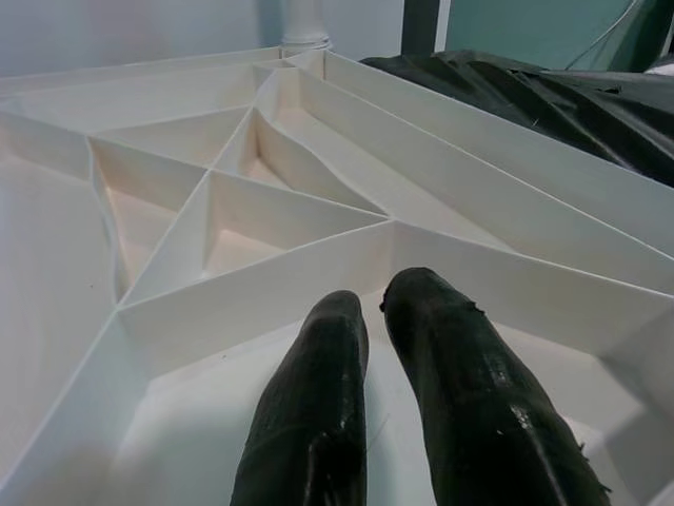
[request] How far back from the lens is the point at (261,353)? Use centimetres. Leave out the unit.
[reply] 15.6
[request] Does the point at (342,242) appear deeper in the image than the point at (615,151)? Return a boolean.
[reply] False
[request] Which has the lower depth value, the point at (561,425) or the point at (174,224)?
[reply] point at (561,425)
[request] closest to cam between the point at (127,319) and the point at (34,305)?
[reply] point at (127,319)
